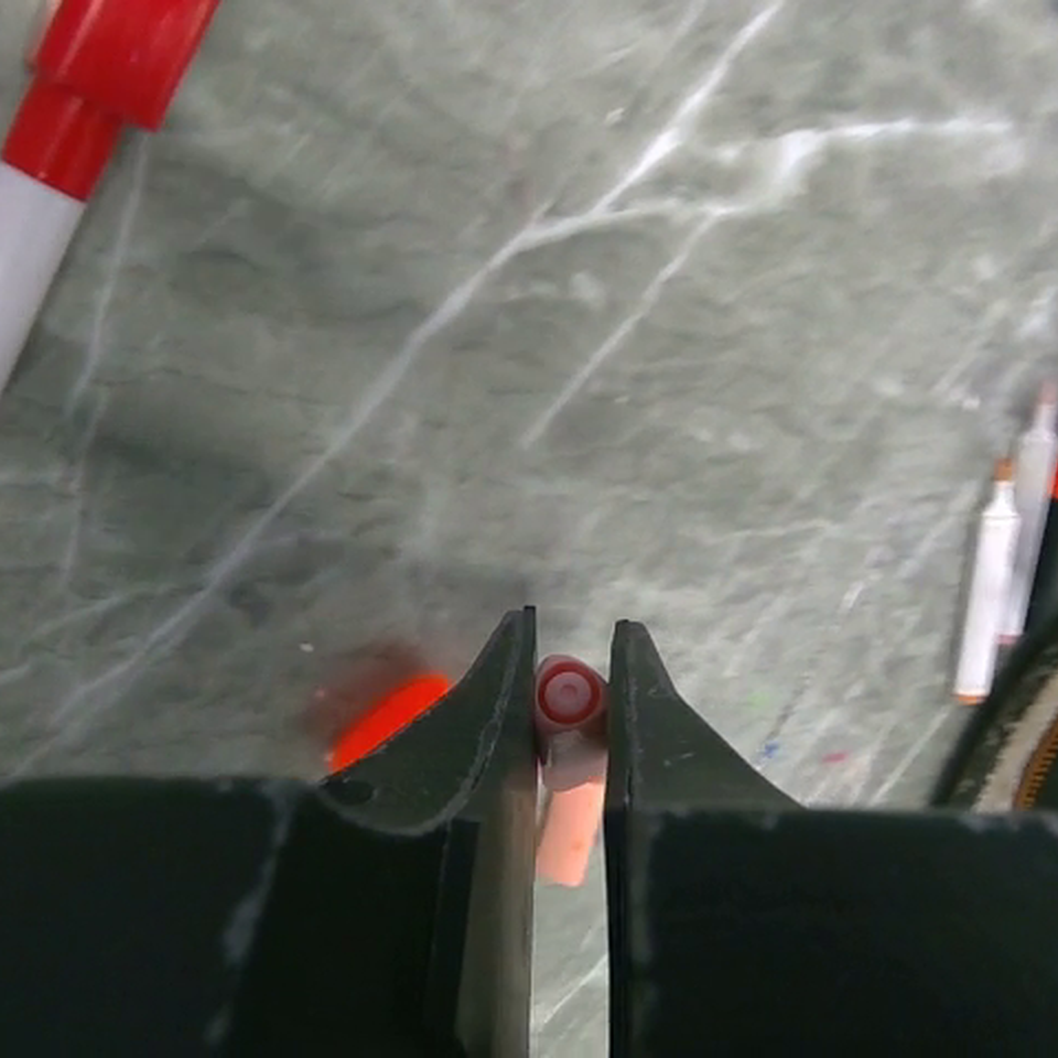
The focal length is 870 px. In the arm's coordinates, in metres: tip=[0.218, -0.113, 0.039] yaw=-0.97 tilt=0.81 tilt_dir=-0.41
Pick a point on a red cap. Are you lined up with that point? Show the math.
Red cap: pixel (111, 60)
Where the gripper would land if lowered vertically: (491, 571)
Gap right in the image: about -0.050 m
Gap up in the image: about 0.088 m
Image right, in the arm's axes = (cos(yaw), sin(yaw)) = (cos(-0.97), sin(-0.97)) = (0.565, -0.825)
Image up, in the arm's axes = (-sin(yaw), cos(yaw)) = (0.825, 0.565)
Move = gap right * image right + gap up * image up = -0.050 * (0.565, -0.825) + 0.088 * (0.825, 0.565) = (0.044, 0.091) m
Target = tip + move = (0.218, -0.113) + (0.044, 0.091) = (0.262, -0.022) m
Length of the move = sqrt(0.044^2 + 0.091^2) = 0.101 m
Lined up (within 0.02 m)? 0.101 >= 0.02, so no
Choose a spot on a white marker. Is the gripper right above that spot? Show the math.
White marker: pixel (1037, 452)
Where the gripper would land if lowered vertically: (491, 571)
Gap right in the image: about 0.211 m
Gap up in the image: about -0.026 m, ignoring height (the point only appears above the landing spot because of the viewpoint)
Image right, in the arm's axes = (cos(yaw), sin(yaw)) = (cos(-0.97), sin(-0.97)) = (0.565, -0.825)
Image up, in the arm's axes = (-sin(yaw), cos(yaw)) = (0.825, 0.565)
Move = gap right * image right + gap up * image up = 0.211 * (0.565, -0.825) + (-0.026) * (0.825, 0.565) = (0.098, -0.189) m
Target = tip + move = (0.218, -0.113) + (0.098, -0.189) = (0.316, -0.302) m
Length of the move = sqrt(0.098^2 + (-0.189)^2) = 0.213 m
Lined up (within 0.02 m)? 0.213 >= 0.02, so no
